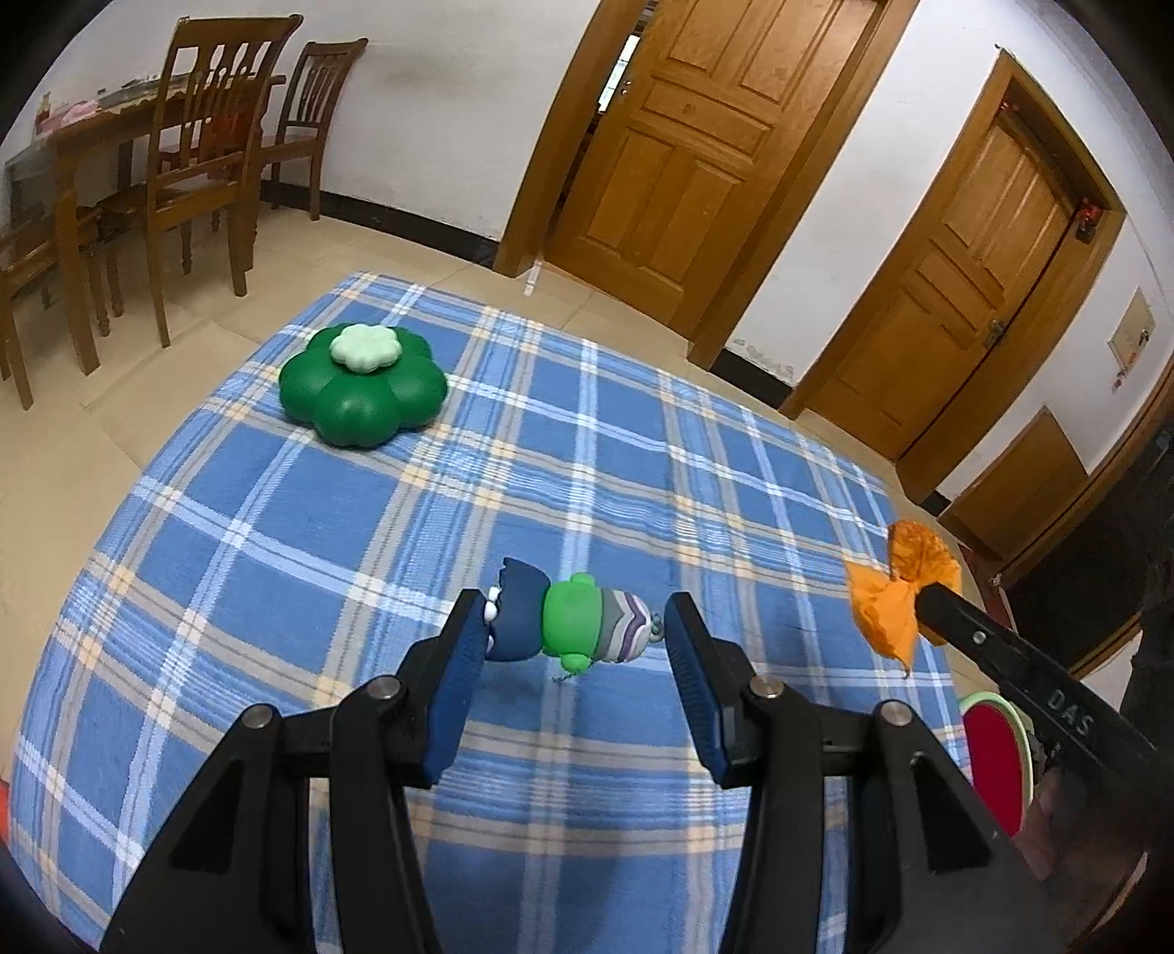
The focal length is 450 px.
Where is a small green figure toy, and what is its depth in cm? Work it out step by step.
Position in the image: (572, 621)
Endpoints: (564, 669), (583, 573)
Size in pixels = sqrt((583 - 564)^2 + (669 - 573)^2) = 98 px
True size: about 2.7 cm
Distance from the camera = focal length * true size / size in pixels = 450 * 2.7 / 98 = 12.4 cm
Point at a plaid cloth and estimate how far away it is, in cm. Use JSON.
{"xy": [271, 564], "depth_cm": 15.4}
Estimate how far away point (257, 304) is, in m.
1.096
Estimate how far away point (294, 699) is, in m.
0.126
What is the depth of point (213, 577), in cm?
13.7
